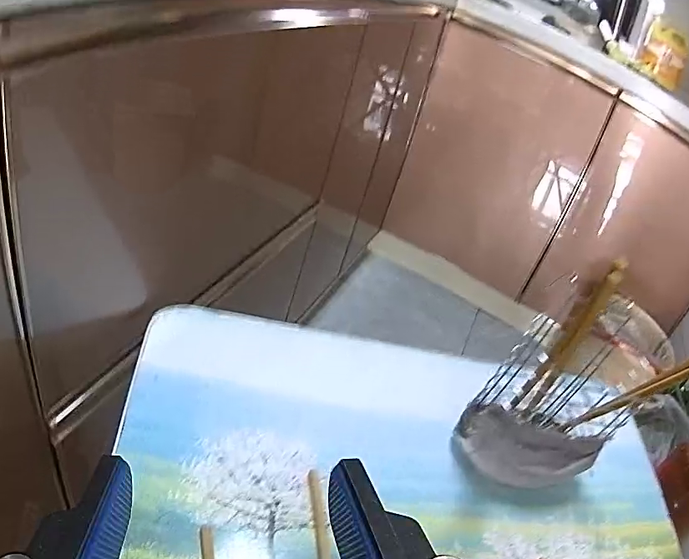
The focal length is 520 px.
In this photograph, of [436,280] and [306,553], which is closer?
[306,553]

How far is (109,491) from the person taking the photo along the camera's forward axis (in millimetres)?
94

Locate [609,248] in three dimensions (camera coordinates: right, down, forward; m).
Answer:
(0.708, -0.097, 1.238)

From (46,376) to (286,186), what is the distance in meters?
0.41

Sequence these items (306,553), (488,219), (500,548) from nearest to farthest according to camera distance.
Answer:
(306,553) → (500,548) → (488,219)

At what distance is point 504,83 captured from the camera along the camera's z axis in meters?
1.16

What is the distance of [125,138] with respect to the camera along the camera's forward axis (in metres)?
0.33

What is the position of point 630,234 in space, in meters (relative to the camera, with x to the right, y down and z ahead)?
(0.753, -0.134, 1.195)

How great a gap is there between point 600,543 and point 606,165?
98.8 centimetres

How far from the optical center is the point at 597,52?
3.380ft

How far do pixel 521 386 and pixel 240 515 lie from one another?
0.25 meters

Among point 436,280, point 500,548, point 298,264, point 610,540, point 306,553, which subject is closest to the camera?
point 306,553

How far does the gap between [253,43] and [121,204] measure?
0.19 metres

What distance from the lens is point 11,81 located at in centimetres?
21.7

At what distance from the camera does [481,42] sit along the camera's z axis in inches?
44.80

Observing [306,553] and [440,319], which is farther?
[440,319]

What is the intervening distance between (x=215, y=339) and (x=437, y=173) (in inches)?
40.06

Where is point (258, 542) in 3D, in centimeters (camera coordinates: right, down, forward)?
(-5.5, 18.7, 32.9)

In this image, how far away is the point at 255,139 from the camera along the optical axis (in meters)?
0.52

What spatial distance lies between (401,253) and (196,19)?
1.21 metres

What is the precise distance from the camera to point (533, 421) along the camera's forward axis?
0.40m

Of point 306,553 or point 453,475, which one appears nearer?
point 306,553

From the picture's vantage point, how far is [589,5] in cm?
132.6
